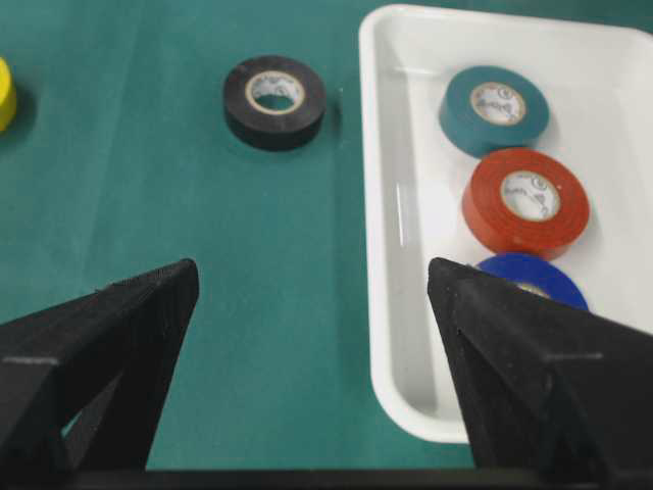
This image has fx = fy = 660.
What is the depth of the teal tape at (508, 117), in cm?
43.8
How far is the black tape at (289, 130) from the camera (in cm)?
41.2
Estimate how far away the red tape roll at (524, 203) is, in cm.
37.9
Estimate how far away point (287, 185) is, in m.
0.404
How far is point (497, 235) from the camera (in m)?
0.382
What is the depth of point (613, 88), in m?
0.478
